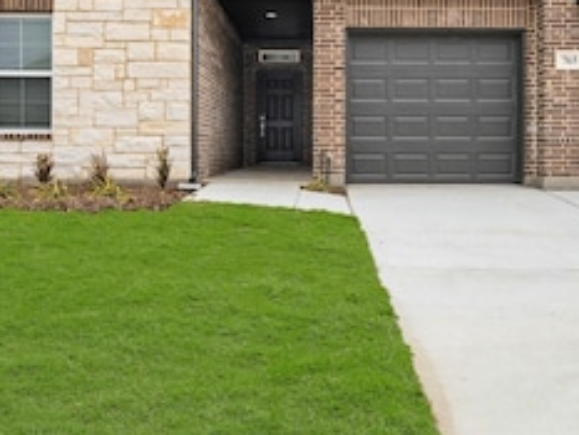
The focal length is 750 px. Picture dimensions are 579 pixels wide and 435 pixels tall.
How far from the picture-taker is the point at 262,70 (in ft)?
62.1

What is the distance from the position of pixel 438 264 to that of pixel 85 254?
3105mm

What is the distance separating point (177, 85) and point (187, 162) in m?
1.17

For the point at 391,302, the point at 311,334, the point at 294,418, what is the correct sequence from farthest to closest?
the point at 391,302, the point at 311,334, the point at 294,418

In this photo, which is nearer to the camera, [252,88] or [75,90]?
[75,90]

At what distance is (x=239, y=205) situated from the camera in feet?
30.6

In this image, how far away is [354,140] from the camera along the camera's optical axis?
12778 mm

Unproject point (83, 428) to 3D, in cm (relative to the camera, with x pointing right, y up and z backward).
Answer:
(-92, -94, -356)

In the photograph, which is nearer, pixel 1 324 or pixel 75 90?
pixel 1 324

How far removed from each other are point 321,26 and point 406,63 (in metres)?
1.61

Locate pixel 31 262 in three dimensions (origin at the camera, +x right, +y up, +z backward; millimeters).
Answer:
(-2111, -342, -6340)

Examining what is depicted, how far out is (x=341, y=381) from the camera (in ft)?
13.0

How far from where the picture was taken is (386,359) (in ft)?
14.0

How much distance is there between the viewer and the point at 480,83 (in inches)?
495

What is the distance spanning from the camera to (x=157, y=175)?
11.2 meters

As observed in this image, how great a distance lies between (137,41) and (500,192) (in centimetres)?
607

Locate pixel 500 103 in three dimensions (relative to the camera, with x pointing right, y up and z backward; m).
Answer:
(3.65, 1.99, -12.58)

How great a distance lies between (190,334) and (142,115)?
712 cm

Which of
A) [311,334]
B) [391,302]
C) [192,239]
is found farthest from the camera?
[192,239]

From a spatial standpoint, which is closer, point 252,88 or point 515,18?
point 515,18

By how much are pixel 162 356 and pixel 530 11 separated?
10.1 m

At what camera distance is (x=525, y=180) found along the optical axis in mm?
12559

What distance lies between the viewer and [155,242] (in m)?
7.06
